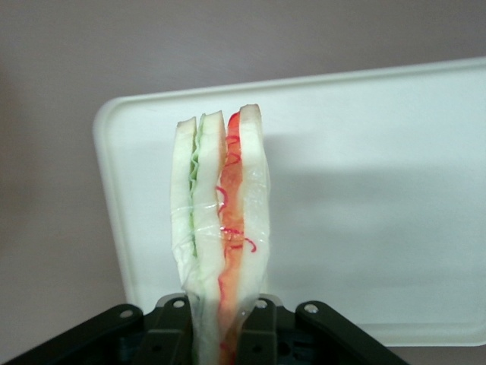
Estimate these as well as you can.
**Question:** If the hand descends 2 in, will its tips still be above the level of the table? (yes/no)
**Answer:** yes

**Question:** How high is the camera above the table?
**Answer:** ~11 in

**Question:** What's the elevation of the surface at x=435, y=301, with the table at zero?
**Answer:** ~0 in

